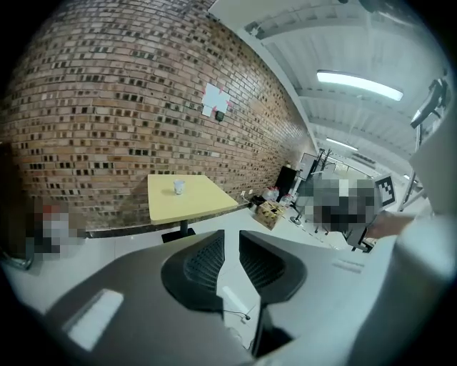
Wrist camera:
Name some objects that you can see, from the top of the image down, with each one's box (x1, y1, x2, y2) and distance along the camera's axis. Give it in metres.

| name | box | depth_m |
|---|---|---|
| white paper sheet | [202, 83, 230, 117] | 0.917 |
| black cabinet | [275, 166, 298, 202] | 2.598 |
| white paper cup | [174, 179, 185, 194] | 0.680 |
| clear plastic bottle | [279, 194, 292, 207] | 2.371 |
| cardboard box | [254, 201, 286, 230] | 1.727 |

